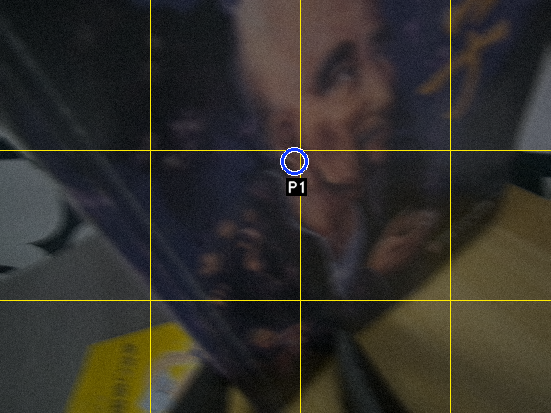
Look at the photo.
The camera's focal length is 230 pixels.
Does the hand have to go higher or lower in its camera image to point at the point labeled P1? Up.
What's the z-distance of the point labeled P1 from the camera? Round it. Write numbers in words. Six centimetres.
